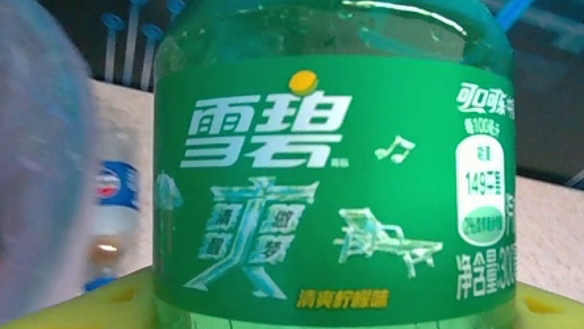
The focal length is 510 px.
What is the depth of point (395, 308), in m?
0.061
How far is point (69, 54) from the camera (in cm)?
21.2
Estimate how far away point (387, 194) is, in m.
0.062
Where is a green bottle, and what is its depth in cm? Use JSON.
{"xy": [334, 104], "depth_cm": 6.2}
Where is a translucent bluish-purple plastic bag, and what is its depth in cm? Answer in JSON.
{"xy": [1, 195], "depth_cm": 29.1}
